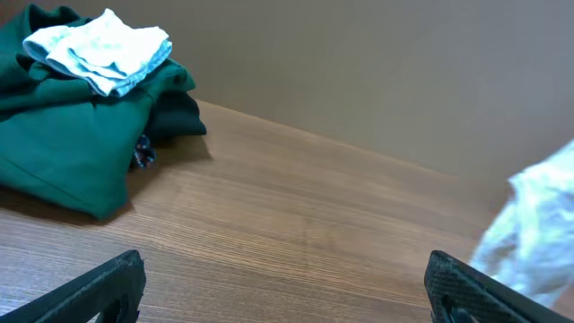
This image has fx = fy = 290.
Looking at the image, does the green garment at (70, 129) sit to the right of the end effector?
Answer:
No
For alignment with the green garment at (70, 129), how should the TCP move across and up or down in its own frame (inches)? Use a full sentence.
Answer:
Aligning the claw with the green garment at (70, 129) in the tool frame takes 8.4 in to the left and 0.9 in down.
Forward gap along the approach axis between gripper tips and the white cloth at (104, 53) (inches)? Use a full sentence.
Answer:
Looking down the gripper's axis, the fingertips are behind the white cloth at (104, 53) by 10.7 in.
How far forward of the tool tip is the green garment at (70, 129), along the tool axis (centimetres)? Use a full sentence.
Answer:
Ignoring sideways offset, the green garment at (70, 129) is ahead of the fingertips along the tool axis by 19.8 cm.
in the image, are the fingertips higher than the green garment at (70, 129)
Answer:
No.
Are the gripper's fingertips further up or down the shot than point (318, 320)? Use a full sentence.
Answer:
In the shot, the gripper's fingertips appear further up.
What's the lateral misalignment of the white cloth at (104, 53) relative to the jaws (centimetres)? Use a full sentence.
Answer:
The horizontal offset in the image from the tool tip to the white cloth at (104, 53) is 20.4 cm to the left.
